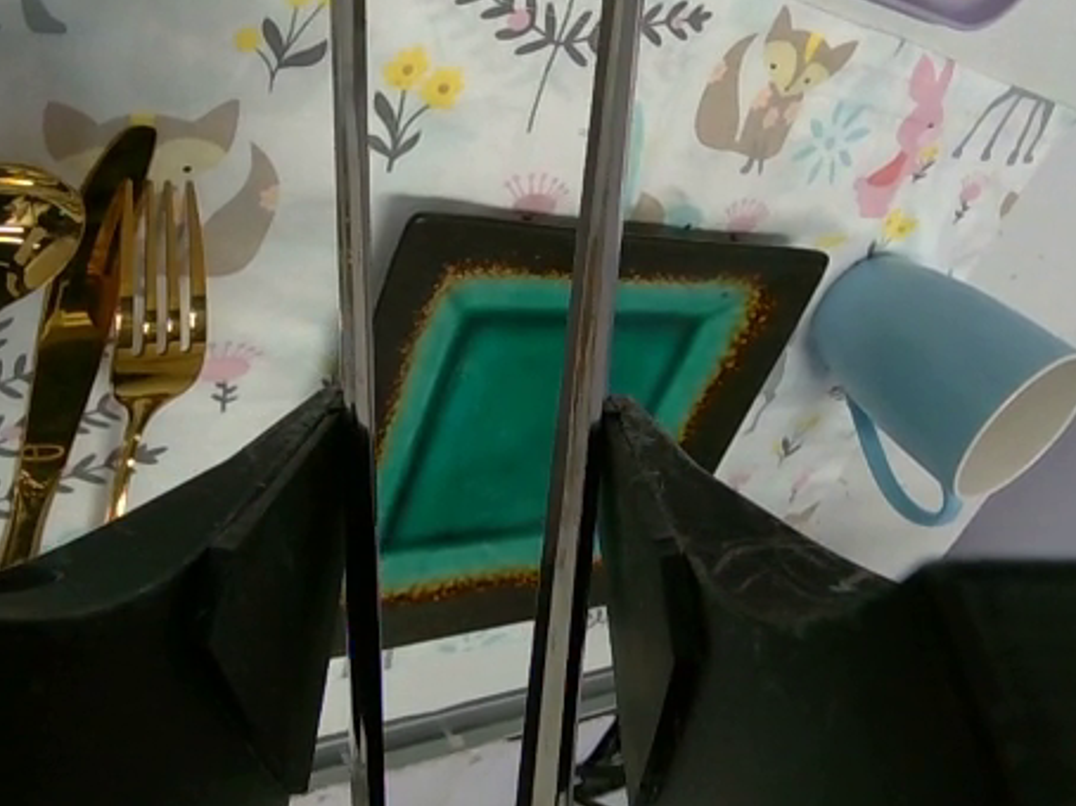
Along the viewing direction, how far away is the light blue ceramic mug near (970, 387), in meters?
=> I'd say 0.39 m.
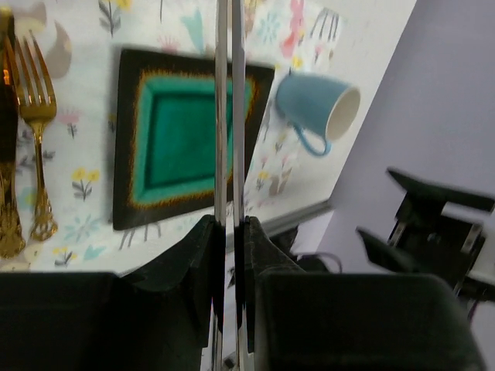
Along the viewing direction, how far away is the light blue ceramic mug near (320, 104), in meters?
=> I'd say 0.41 m.
